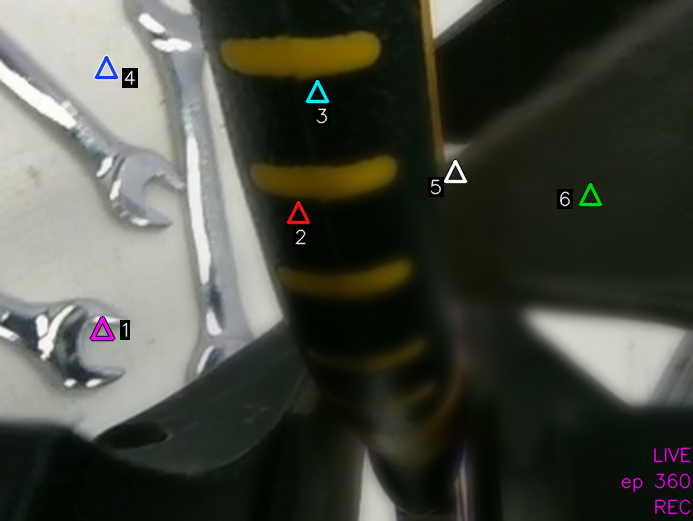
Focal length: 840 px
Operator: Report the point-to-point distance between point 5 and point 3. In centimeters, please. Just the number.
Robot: 3.6
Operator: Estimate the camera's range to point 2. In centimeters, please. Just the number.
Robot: 6.1
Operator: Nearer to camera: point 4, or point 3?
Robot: point 3
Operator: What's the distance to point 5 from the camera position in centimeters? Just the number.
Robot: 8.7
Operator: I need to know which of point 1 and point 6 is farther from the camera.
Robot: point 1
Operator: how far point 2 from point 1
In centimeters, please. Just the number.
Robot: 24.3
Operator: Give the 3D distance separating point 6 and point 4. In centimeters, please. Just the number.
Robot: 26.5
